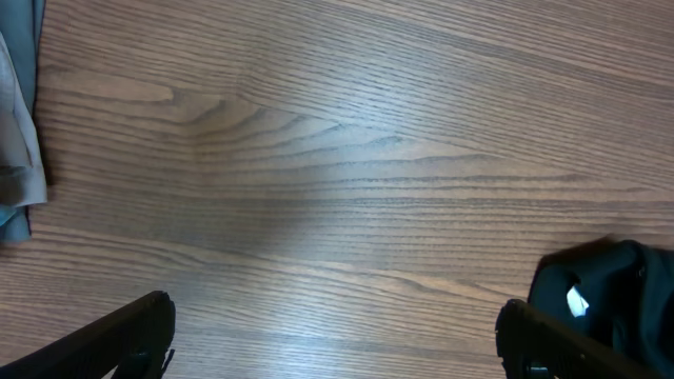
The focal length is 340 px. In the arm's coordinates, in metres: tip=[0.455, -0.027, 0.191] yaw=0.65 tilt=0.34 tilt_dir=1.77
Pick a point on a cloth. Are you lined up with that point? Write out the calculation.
Cloth: pixel (621, 279)
Where the gripper would land: (301, 196)
Offset right in the image ≈ 0.298 m
Offset up in the image ≈ -0.080 m
Image right, in the arm's axes = (cos(yaw), sin(yaw)) = (cos(0.65), sin(0.65)) = (0.796, 0.605)
Image up, in the arm's axes = (-sin(yaw), cos(yaw)) = (-0.605, 0.796)
Move = offset right * image right + offset up * image up = 0.298 * (0.796, 0.605) + (-0.080) * (-0.605, 0.796) = (0.286, 0.117) m
Goal = tip + move = (0.455, -0.027) + (0.286, 0.117) = (0.741, 0.090) m
Length of the move = sqrt(0.286^2 + 0.117^2) = 0.309 m
Lined up (within 0.02 m)? 0.309 >= 0.02, so no
